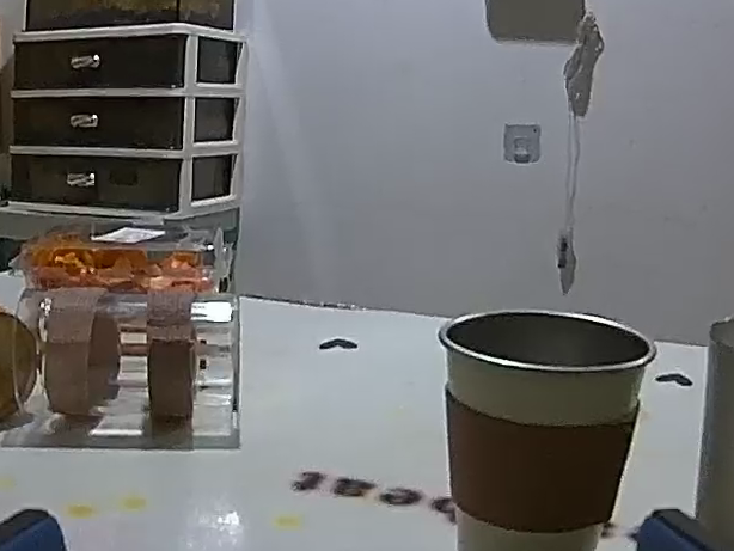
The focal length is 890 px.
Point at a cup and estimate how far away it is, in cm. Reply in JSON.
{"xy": [540, 392], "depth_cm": 30.3}
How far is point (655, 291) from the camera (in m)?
1.270
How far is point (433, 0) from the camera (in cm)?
130.2
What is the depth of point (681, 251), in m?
1.245
